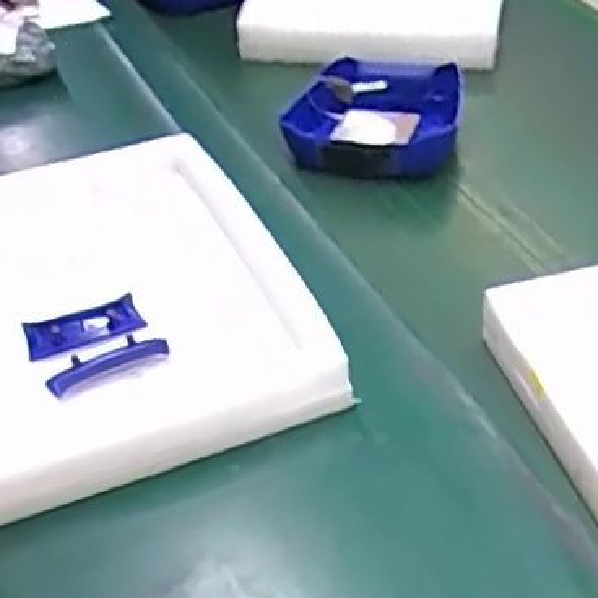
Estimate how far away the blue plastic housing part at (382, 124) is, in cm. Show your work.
Edge pixels: (279, 117), (458, 128)
True size ≈ 18.0 cm
Size in the image = √((458 − 279)² + (128 − 117)²) = 179 px
Focal length ≈ 940 px
Depth = focal length × true size / size in the image = 940 × 18.0 / 179 = 94.5 cm
